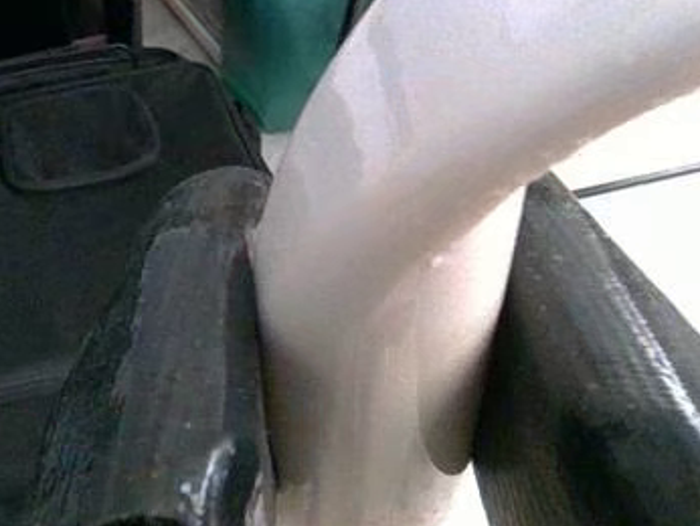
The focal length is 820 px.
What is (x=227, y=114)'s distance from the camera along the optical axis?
0.872 metres

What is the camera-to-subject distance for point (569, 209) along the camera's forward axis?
0.077 metres

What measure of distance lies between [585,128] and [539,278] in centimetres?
1.3

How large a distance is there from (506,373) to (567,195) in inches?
0.81

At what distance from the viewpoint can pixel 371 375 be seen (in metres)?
0.064

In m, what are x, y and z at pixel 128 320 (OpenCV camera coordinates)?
(-0.017, 0.004, 0.059)

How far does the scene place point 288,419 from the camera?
72mm

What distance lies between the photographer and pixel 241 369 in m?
0.058

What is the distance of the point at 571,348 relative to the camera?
2.48 inches

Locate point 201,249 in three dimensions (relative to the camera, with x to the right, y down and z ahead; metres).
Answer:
(-0.012, -0.001, 0.066)

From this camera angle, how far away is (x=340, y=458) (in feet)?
0.241

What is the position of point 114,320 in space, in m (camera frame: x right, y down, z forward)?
(-0.018, 0.004, 0.060)

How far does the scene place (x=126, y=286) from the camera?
0.063 metres

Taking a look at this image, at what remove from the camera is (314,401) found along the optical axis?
68 mm

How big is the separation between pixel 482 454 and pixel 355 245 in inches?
1.20
